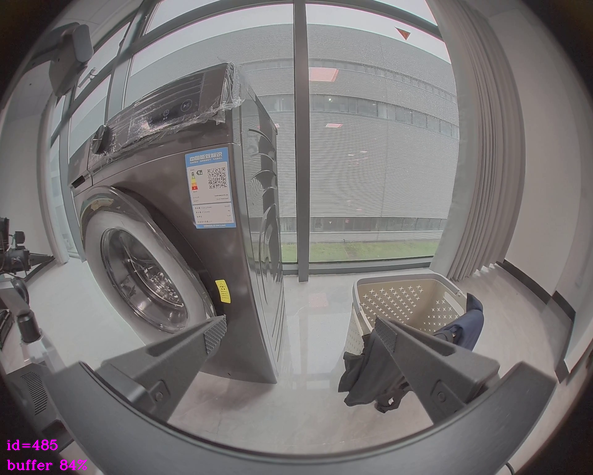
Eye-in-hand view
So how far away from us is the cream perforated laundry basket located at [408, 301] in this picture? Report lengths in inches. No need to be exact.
21 in.
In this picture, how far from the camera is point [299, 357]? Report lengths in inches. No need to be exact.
22 in.
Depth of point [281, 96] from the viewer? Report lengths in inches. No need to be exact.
28 in.
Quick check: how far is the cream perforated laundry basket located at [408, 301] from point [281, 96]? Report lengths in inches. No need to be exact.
46 in.
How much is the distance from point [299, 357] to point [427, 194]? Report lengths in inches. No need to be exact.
51 in.
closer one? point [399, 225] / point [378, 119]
Point [378, 119].
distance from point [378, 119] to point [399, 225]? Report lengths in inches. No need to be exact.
28 in.
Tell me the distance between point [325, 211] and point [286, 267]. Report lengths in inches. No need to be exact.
18 in.
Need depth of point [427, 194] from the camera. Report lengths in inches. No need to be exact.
37 in.
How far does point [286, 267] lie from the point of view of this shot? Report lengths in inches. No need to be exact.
43 in.
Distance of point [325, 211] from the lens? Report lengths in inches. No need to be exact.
40 in.
